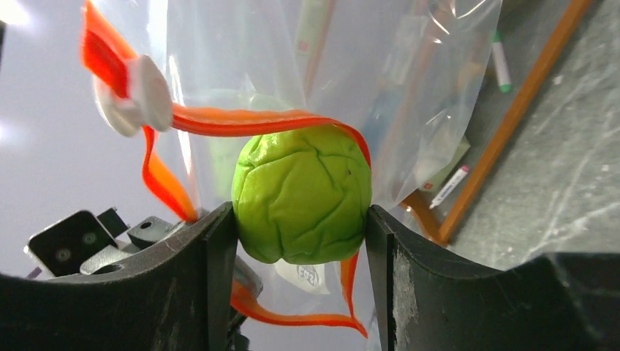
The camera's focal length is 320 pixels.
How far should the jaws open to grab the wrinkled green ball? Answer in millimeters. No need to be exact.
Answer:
57
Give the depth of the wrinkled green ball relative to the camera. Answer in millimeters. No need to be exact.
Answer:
122
